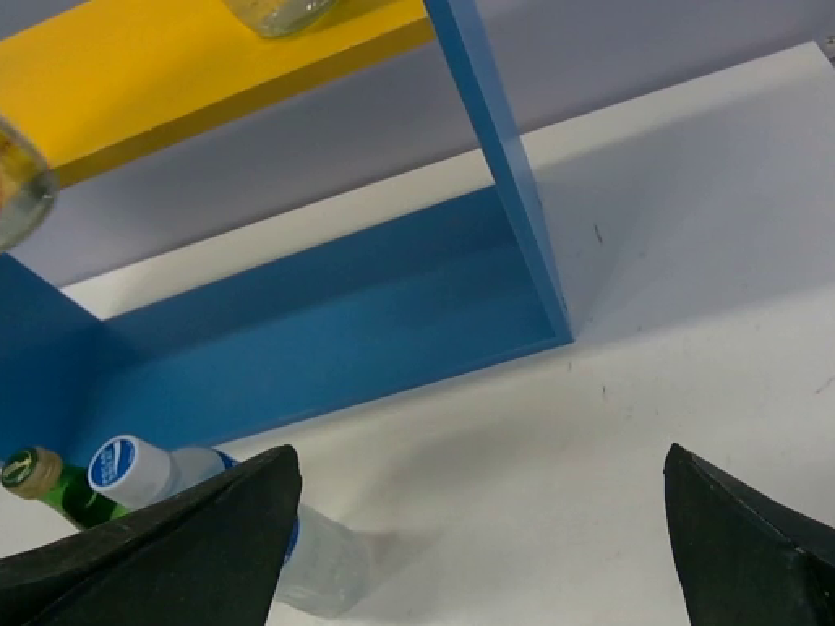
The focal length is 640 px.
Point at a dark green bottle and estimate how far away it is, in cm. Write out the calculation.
Location: (36, 474)
Edge pixels: (55, 508), (77, 466)
Size in pixels = √((77 - 55)² + (508 - 466)²) = 47 px
Physical size ≈ 2.6 cm
Distance from the camera = focal length · physical size / size in pixels = 640 · 2.6 / 47 = 35.4 cm
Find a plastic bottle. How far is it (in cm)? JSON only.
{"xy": [323, 579], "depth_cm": 40.9}
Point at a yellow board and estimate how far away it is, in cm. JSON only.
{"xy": [111, 81], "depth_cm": 35.9}
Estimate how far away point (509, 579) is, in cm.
42.5
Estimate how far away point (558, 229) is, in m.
0.570
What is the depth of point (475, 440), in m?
0.486
